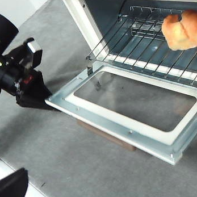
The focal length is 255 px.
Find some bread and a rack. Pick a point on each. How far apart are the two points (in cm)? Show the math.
Bread: at (192, 28), depth ~ 36.3 cm
Rack: at (150, 41), depth ~ 50.8 cm
Difference across the image ~ 4.8 cm
Depth difference = 50.8 - 36.3 = 14.5 cm
Straight-line distance = sqrt(difference across the image**2 + depth difference**2) = sqrt(4.8**2 + 14.5**2) = 15.3 cm
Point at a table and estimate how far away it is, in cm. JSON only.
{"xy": [105, 189], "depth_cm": 42.0}
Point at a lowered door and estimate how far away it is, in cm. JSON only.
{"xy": [136, 112], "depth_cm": 49.1}
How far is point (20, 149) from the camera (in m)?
0.543
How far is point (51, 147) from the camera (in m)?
0.517
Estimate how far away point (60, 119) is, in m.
0.553
